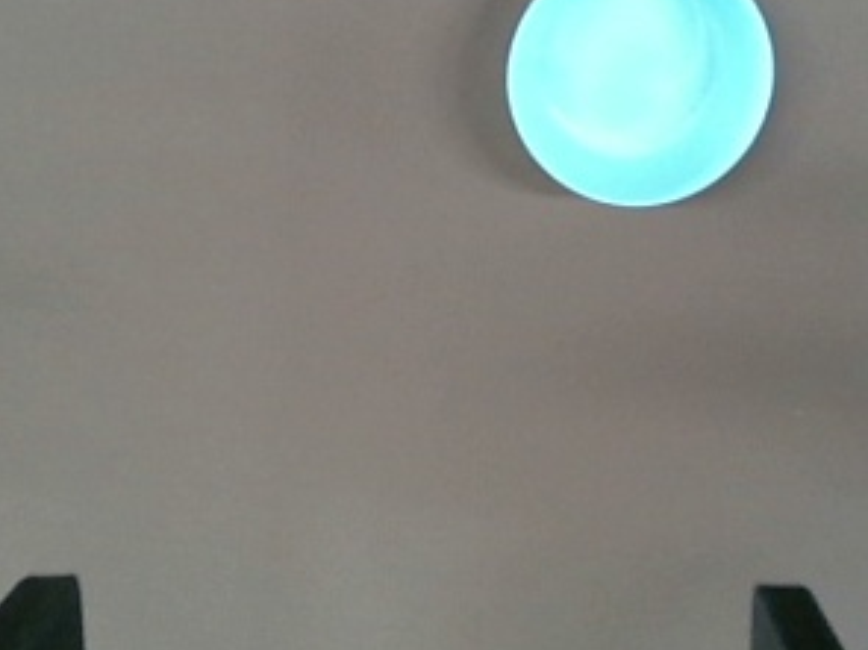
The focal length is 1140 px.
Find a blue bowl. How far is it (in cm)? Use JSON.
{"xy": [642, 60], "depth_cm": 55.4}
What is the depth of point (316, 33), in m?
0.548
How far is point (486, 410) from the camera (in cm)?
60.6
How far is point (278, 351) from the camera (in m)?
0.594
